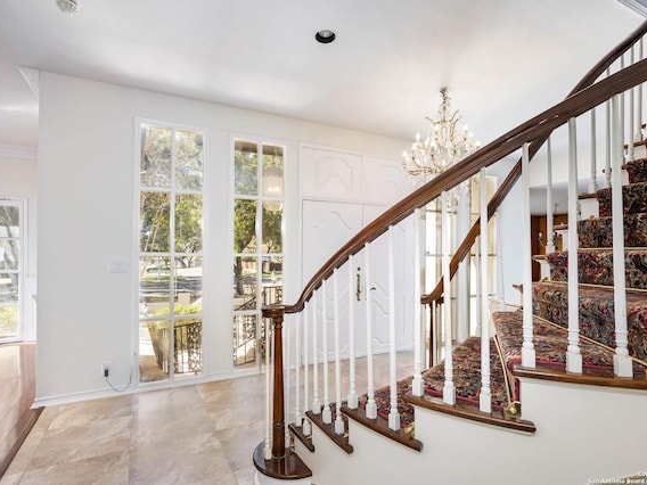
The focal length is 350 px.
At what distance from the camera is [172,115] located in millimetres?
3435

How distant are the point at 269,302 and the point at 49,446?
211 centimetres

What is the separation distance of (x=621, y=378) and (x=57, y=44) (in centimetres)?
366

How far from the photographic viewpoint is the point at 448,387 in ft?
4.02

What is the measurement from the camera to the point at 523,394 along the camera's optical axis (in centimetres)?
106

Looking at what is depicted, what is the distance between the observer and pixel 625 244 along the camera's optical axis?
5.03ft

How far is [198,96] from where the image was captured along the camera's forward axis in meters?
3.43

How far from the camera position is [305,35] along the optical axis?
2.47 metres

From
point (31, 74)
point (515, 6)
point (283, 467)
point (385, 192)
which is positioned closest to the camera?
point (283, 467)

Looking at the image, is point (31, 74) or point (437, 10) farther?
point (31, 74)

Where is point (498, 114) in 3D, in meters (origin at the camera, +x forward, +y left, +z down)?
(3.86, -1.92, -1.41)

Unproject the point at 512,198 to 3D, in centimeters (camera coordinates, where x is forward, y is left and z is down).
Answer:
(571, -306, -71)

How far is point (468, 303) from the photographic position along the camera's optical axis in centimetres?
516

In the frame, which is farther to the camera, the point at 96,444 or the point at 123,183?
the point at 123,183

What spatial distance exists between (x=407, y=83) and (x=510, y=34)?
2.97 feet

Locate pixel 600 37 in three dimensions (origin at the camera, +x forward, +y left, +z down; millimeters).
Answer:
(2475, -1948, -1445)

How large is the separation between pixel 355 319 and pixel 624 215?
313 centimetres

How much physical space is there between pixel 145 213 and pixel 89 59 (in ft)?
4.29

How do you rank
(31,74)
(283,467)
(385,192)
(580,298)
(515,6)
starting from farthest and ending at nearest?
(385,192), (31,74), (515,6), (283,467), (580,298)

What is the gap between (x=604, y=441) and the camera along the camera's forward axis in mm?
951

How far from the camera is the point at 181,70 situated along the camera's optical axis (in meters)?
2.93

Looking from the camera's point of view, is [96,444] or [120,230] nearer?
[96,444]

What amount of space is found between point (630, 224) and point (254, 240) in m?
3.10
